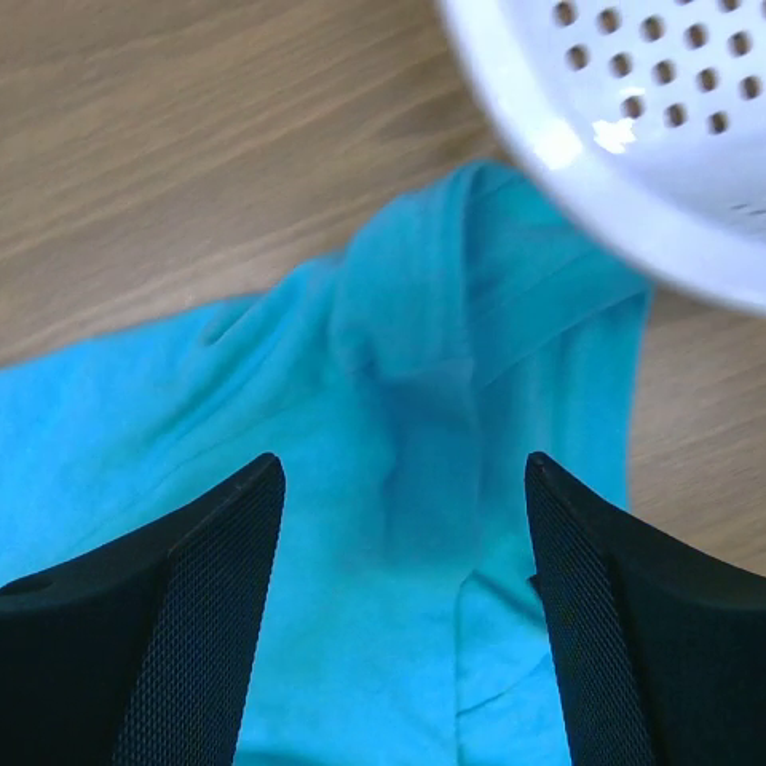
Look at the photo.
<question>How far to go forward till I'm level with the turquoise cloth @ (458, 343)?
[A] 0.07 m [B] 0.04 m [C] 0.19 m [D] 0.11 m</question>
<answer>[B]</answer>
<question>Looking at the image, how far left or right of the fingertips is the basket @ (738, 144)?
[A] 0.09 m to the right [B] 0.09 m to the left</question>
<answer>[A]</answer>
<question>How much farther forward along the gripper's axis is the basket than the fingertips?
[A] 0.08 m [B] 0.13 m [C] 0.21 m [D] 0.05 m</question>
<answer>[A]</answer>
<question>Say whether the arm needs to shift left or right to align with the turquoise cloth.
[A] right [B] left</question>
<answer>[A]</answer>
